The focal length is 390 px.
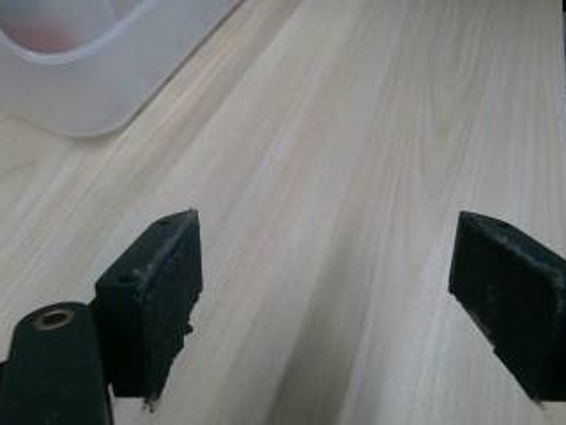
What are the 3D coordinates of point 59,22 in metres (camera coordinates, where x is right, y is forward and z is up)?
(-0.096, 0.166, 0.081)

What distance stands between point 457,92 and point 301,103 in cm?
9.0

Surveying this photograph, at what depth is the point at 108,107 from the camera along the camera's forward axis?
158 millimetres

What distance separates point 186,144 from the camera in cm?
17.9

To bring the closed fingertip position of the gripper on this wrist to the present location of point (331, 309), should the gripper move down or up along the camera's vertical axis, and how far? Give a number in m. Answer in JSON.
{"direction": "down", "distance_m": 0.029}

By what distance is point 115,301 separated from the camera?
0.066 meters

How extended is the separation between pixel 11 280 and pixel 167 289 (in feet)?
0.333

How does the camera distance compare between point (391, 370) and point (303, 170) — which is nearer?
point (391, 370)

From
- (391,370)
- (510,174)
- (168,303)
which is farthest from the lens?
(510,174)

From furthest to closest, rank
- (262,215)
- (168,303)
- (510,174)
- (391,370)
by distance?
(510,174), (262,215), (391,370), (168,303)

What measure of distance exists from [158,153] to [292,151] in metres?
0.061

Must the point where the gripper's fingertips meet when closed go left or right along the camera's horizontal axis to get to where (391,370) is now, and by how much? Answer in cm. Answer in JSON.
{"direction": "right", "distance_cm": 2.6}

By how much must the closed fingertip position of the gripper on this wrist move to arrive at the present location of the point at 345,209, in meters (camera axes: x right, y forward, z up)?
(0.015, 0.055, 0.009)

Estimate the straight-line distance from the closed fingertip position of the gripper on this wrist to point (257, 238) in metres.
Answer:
0.051

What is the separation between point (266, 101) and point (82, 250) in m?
0.110

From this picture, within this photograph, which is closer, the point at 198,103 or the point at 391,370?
the point at 391,370

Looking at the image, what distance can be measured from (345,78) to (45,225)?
0.161 metres

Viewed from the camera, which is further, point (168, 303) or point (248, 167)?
point (248, 167)

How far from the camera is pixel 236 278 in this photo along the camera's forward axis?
0.149 metres

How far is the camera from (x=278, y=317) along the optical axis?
143mm

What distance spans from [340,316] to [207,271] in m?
0.054

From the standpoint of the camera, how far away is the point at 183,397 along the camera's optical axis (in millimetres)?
128

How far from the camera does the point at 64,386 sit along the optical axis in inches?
2.03

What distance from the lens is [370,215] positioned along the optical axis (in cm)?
16.8

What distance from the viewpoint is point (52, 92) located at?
140 mm

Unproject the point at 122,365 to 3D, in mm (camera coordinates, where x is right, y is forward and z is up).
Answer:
(-28, 68, -27)

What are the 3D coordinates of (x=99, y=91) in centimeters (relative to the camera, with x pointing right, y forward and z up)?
(-6.9, 14.7, 4.6)
